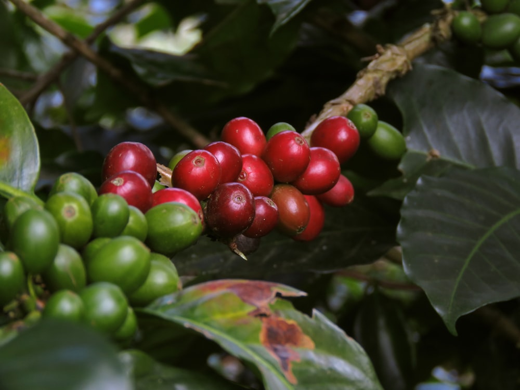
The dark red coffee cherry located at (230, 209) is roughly 1.4 cm across.
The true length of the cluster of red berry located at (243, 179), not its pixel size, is 6.4 cm.
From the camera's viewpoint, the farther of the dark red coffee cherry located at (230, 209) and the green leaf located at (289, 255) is the green leaf.
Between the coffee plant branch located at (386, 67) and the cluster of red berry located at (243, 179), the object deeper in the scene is the coffee plant branch.
